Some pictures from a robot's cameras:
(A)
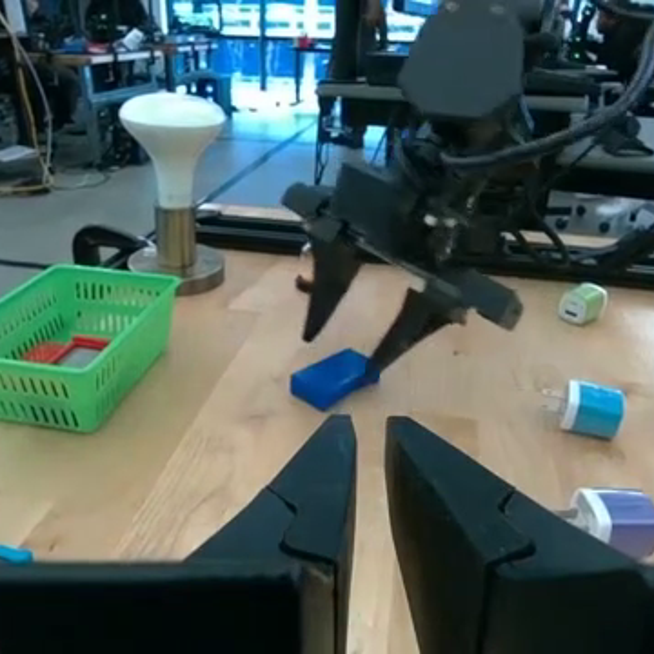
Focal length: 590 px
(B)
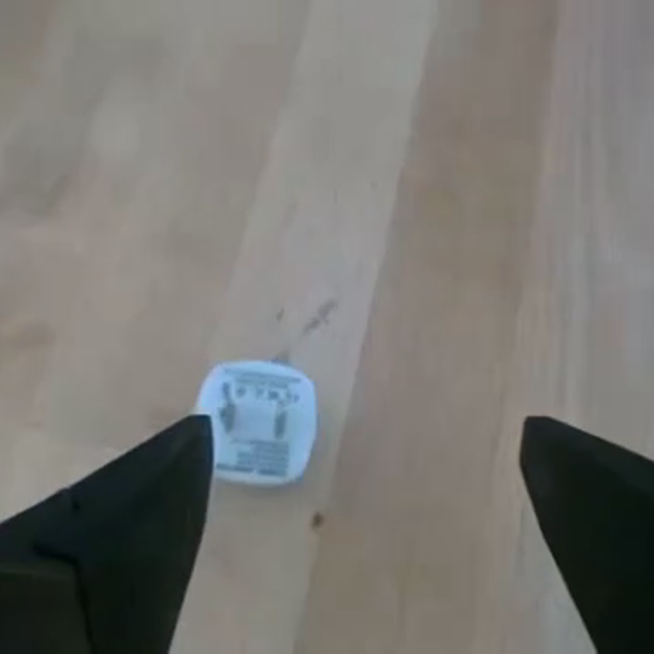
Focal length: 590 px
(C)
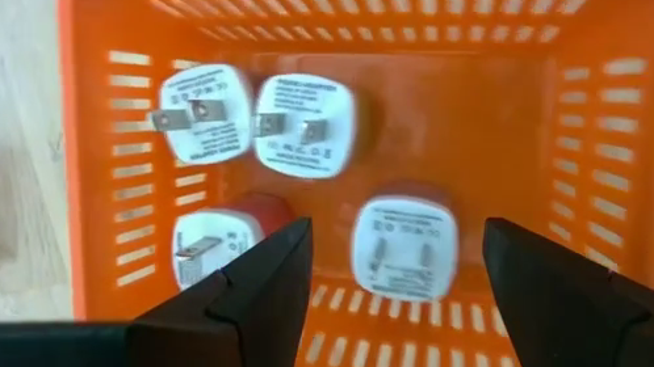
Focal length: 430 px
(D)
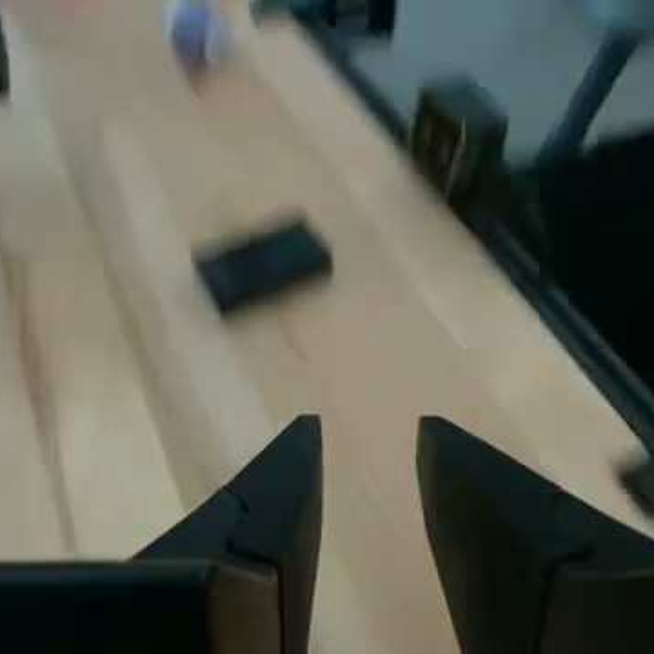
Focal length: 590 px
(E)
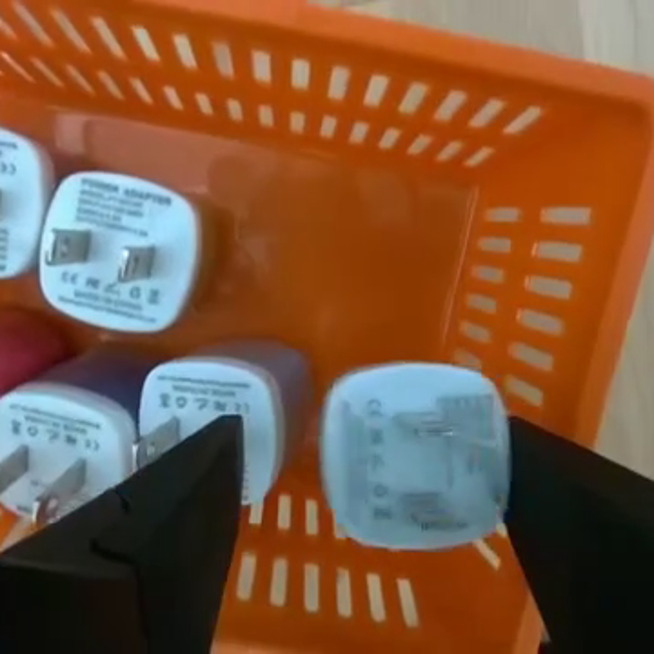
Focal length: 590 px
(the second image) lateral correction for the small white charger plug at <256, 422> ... left
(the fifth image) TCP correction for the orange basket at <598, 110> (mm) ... right: 33, up: 57
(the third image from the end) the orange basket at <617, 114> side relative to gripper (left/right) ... right
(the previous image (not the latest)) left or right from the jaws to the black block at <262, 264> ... left
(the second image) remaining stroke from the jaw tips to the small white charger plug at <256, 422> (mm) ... 30
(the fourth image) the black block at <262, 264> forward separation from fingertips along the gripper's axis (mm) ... 181
